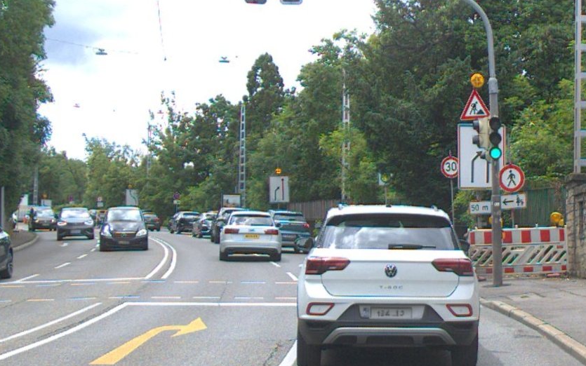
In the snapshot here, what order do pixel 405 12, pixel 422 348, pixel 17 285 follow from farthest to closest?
pixel 405 12 → pixel 17 285 → pixel 422 348

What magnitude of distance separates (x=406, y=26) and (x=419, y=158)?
20.3 ft

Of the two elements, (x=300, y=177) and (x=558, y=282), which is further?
(x=300, y=177)

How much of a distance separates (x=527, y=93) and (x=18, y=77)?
2232 cm

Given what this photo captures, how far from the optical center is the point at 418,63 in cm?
3657

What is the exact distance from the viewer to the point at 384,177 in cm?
4384

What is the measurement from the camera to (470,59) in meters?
33.2

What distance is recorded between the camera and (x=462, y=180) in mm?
28898

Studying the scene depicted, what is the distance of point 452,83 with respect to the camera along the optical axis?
33.3m

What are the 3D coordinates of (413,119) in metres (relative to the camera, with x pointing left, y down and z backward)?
(-3.66, -1.85, -34.56)

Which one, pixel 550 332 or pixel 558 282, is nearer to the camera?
pixel 550 332

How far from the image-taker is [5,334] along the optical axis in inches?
603

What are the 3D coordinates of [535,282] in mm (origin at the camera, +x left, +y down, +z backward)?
(-4864, 1913, -22349)

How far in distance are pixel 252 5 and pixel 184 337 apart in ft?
33.4

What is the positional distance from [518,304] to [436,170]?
17.0 metres

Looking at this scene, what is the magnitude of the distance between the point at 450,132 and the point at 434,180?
1.66m

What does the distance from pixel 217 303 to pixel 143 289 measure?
3764mm

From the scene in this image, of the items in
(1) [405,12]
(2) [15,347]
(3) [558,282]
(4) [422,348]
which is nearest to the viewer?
(4) [422,348]

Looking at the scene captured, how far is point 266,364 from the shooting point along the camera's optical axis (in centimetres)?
1177

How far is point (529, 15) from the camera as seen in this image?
34.8 m

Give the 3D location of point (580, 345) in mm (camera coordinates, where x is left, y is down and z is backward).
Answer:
(-3231, 1744, -12459)

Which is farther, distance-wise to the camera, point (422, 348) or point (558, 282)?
point (558, 282)

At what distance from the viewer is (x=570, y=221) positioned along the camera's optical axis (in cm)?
2371
